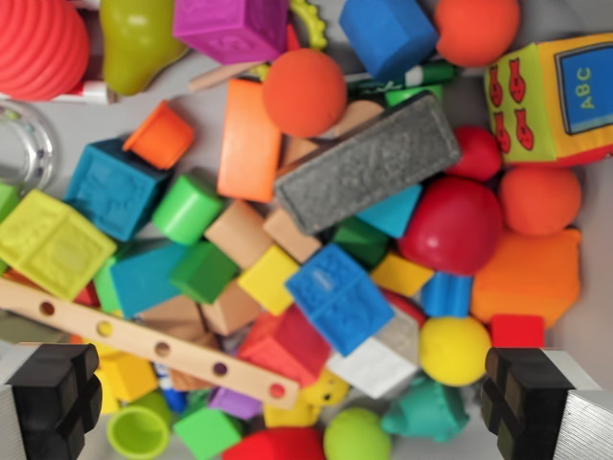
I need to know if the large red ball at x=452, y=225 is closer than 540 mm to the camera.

Yes

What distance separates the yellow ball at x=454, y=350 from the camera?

404 mm

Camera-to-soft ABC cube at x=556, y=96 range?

312 mm

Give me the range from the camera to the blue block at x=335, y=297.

346 mm

